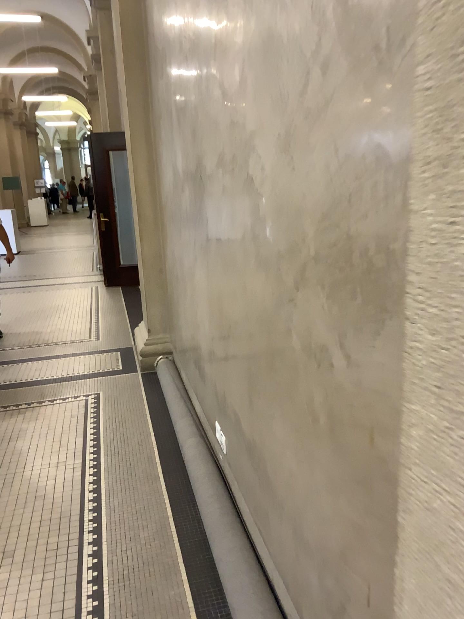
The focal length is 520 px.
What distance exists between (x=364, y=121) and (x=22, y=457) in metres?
2.80

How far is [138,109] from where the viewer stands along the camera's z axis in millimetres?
3988

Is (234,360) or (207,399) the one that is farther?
(207,399)

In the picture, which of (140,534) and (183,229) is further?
(183,229)

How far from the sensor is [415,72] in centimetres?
46

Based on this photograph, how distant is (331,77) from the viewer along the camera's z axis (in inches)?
39.0

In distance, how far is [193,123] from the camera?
2.34 m

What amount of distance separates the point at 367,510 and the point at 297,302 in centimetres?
51

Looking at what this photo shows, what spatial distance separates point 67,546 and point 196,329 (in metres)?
1.20

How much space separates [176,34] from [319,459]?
2146 millimetres

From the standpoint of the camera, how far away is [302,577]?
149 cm

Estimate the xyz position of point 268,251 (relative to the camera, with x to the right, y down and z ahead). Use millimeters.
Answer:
(102, -162, 1492)

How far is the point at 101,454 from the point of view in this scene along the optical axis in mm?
2955

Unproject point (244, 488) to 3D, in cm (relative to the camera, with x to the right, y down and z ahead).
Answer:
(5, 74, 212)

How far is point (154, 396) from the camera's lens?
3.73m

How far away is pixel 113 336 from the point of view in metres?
4.97

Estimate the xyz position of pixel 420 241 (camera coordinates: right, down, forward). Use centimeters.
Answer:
(17, -6, 47)

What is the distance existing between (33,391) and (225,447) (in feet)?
6.83

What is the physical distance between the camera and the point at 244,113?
5.15 feet

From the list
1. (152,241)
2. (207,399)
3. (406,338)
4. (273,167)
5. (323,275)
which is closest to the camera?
(406,338)

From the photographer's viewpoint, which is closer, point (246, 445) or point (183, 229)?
point (246, 445)

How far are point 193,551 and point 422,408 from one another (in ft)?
6.28

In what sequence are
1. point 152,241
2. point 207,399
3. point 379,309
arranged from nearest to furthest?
point 379,309 < point 207,399 < point 152,241
